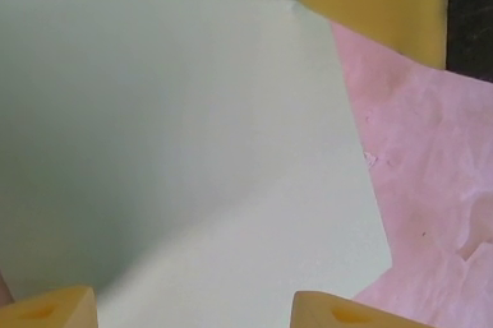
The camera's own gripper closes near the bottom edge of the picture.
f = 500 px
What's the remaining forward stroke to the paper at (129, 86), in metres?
0.035 metres forward.
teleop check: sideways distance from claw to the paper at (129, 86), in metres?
Something like 0.015 metres left.
